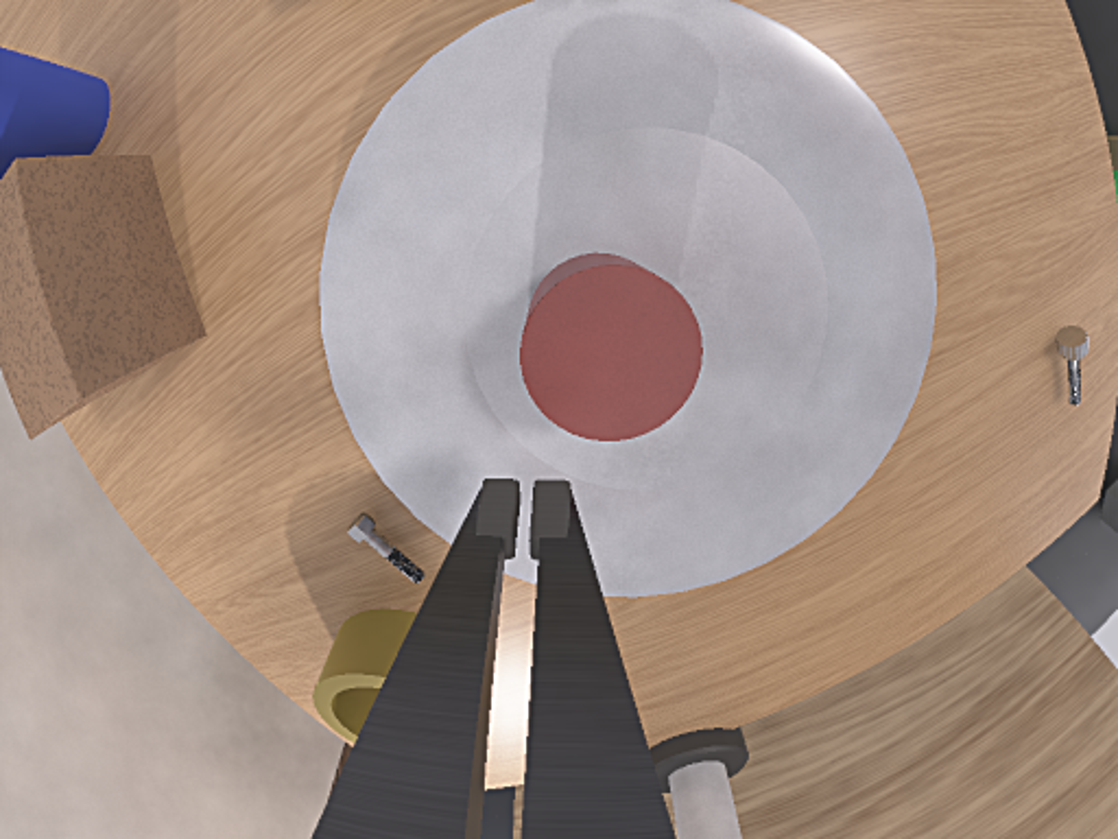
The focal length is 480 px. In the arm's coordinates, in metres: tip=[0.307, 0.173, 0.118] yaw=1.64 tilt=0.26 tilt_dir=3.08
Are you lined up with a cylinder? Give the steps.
Cylinder: at (610, 348)
Where the gripper would land: (535, 391)
Offset right in the image ≈ 0.023 m
Offset up in the image ≈ 0.030 m
Image right, in the arm's axes = (cos(yaw), sin(yaw)) = (cos(1.64), sin(1.64)) = (-0.069, 0.998)
Image up, in the arm's axes = (-sin(yaw), cos(yaw)) = (-0.998, -0.069)
Move = offset right * image right + offset up * image up = 0.023 * (-0.069, 0.998) + 0.030 * (-0.998, -0.069) = (-0.032, 0.021) m
Goal = tip + move = (0.307, 0.173) + (-0.032, 0.021) = (0.275, 0.194) m
Distance to move = sqrt((-0.032)^2 + 0.021^2) = 0.038 m
Lined up (within 0.02 m)? 0.038 >= 0.02, so no
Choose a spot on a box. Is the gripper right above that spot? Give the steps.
Box: at (86, 282)
Where the gripper would land: (535, 391)
Offset right in the image ≈ -0.166 m
Offset up in the image ≈ 0.067 m
Image right, in the arm's axes = (cos(yaw), sin(yaw)) = (cos(1.64), sin(1.64)) = (-0.069, 0.998)
Image up, in the arm's axes = (-sin(yaw), cos(yaw)) = (-0.998, -0.069)
Move = offset right * image right + offset up * image up = -0.166 * (-0.069, 0.998) + 0.067 * (-0.998, -0.069) = (-0.055, -0.170) m
Goal = tip + move = (0.307, 0.173) + (-0.055, -0.170) = (0.252, 0.003) m
Distance to move = sqrt((-0.055)^2 + (-0.170)^2) = 0.179 m
Lined up (within 0.02 m)? 0.179 >= 0.02, so no
